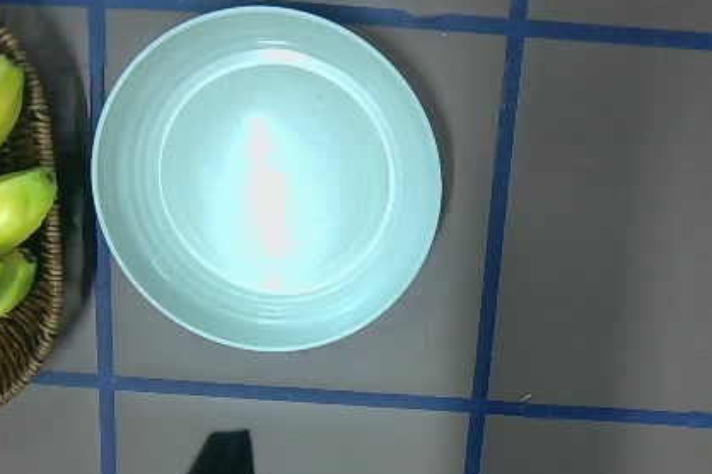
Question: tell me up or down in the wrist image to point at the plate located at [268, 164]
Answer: Up.

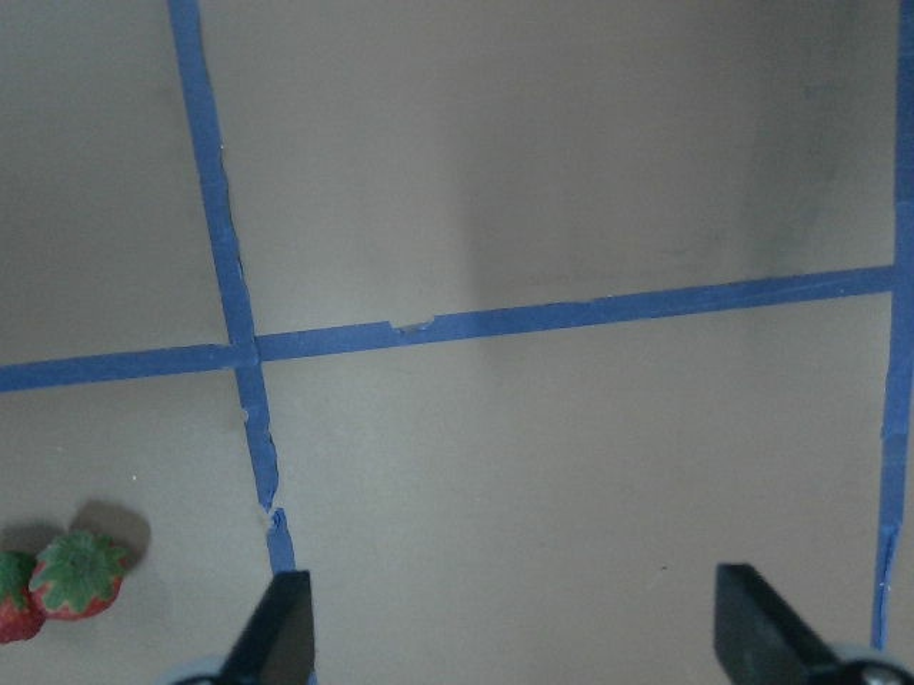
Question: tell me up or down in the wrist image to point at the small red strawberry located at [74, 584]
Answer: Down.

